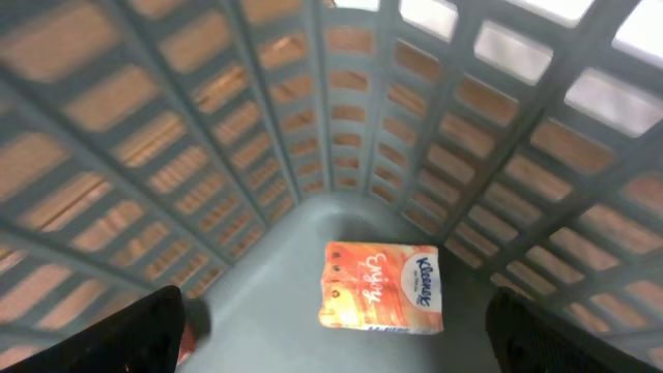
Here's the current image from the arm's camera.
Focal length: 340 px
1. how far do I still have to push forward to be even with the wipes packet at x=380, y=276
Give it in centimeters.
9.6 centimeters ahead.
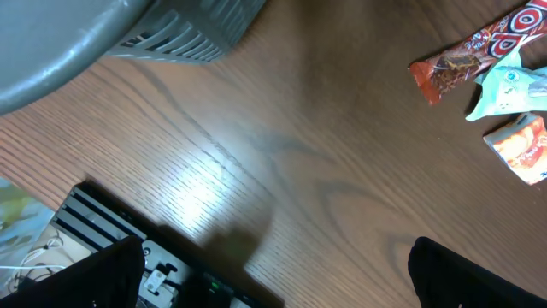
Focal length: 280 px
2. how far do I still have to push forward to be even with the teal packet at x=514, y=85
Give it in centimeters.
21.3 centimeters ahead.
